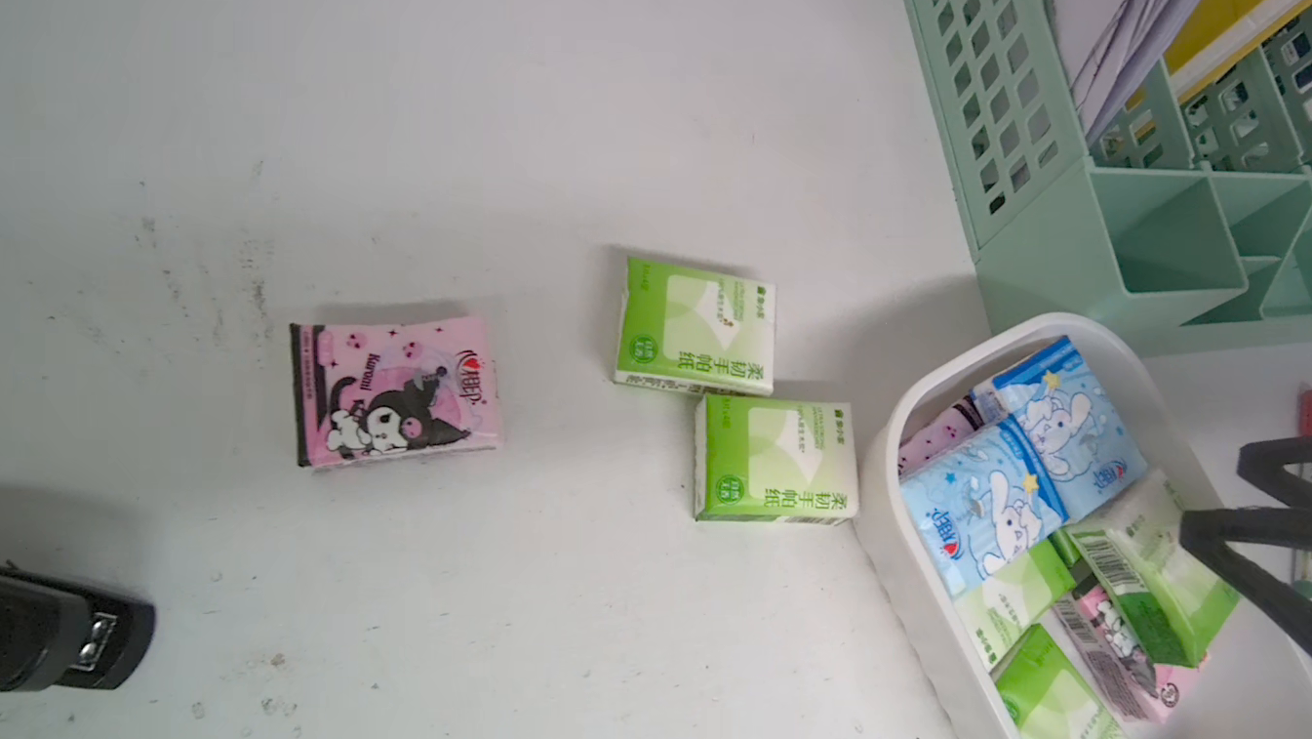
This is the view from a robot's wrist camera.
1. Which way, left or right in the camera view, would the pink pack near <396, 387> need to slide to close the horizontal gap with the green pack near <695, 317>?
Right
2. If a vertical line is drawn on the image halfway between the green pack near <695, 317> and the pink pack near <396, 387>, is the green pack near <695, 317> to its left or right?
Right
